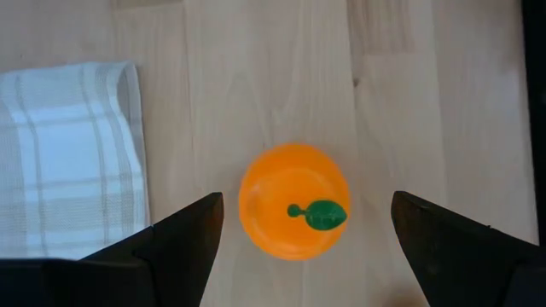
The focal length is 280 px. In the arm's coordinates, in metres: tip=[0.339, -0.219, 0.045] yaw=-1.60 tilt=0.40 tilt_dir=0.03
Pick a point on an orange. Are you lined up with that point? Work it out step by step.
Orange: at (293, 200)
Where the gripper would land: (301, 204)
Gap right in the picture: about -0.003 m
Gap up in the picture: about 0.001 m
Picture right, in the arm's axes = (cos(yaw), sin(yaw)) = (cos(-1.60), sin(-1.60)) = (-0.029, -1.000)
Picture up, in the arm's axes = (-sin(yaw), cos(yaw)) = (1.000, -0.029)
Move = gap right * picture right + gap up * picture up = -0.003 * (-0.029, -1.000) + 0.001 * (1.000, -0.029) = (0.001, 0.003) m
Target = tip + move = (0.339, -0.219) + (0.001, 0.003) = (0.340, -0.216) m
Distance to move = sqrt(0.001^2 + 0.003^2) = 0.003 m
Lined up (within 0.02 m)? 0.003 < 0.02, so yes
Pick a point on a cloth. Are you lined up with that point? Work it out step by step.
Cloth: at (69, 158)
Where the gripper would land: (301, 204)
Gap right in the picture: about -0.127 m
Gap up in the picture: about 0.020 m
Picture right, in the arm's axes = (cos(yaw), sin(yaw)) = (cos(-1.60), sin(-1.60)) = (-0.029, -1.000)
Picture up, in the arm's axes = (-sin(yaw), cos(yaw)) = (1.000, -0.029)
Move = gap right * picture right + gap up * picture up = -0.127 * (-0.029, -1.000) + 0.020 * (1.000, -0.029) = (0.024, 0.126) m
Target = tip + move = (0.339, -0.219) + (0.024, 0.126) = (0.363, -0.093) m
Distance to move = sqrt(0.024^2 + 0.126^2) = 0.128 m
Lined up (within 0.02 m)? 0.128 >= 0.02, so no
